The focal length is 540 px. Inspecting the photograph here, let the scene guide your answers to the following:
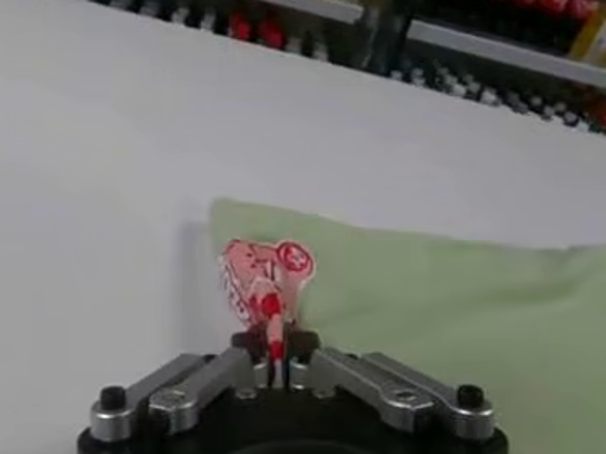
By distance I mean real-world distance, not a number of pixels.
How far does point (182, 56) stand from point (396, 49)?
817 mm

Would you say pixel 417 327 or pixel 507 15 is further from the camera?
pixel 507 15

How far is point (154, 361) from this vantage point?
222mm

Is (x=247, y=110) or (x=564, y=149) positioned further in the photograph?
(x=564, y=149)

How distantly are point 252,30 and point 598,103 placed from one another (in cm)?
101.2

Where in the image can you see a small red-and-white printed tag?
(265, 281)

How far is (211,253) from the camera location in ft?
0.940

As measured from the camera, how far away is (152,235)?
0.923 ft

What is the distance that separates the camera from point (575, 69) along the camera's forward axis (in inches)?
53.12

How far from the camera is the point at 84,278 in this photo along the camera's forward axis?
0.799 ft

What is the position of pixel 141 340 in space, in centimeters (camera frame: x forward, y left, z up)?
(22.8, 7.0, -4.9)

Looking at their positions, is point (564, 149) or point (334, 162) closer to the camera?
point (334, 162)

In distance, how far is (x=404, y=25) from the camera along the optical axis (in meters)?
1.172

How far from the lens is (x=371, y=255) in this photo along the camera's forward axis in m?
0.328

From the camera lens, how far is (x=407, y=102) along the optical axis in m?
0.556

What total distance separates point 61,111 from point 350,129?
23.3cm

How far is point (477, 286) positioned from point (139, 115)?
25.3 cm

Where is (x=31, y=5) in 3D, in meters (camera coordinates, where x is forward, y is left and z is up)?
(0.472, 0.254, 0.208)
